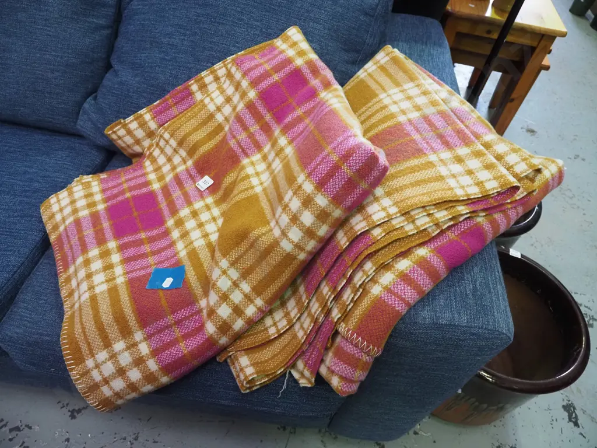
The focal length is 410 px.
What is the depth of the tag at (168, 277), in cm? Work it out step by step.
Endpoints: (147, 280), (184, 277)
Actual size: about 8.3 cm
Size in pixels = sqrt((184 - 147)^2 + (280 - 277)^2) = 37 px
Distance = focal length * actual size / size in pixels = 410 * 8.3 / 37 = 92.0 cm
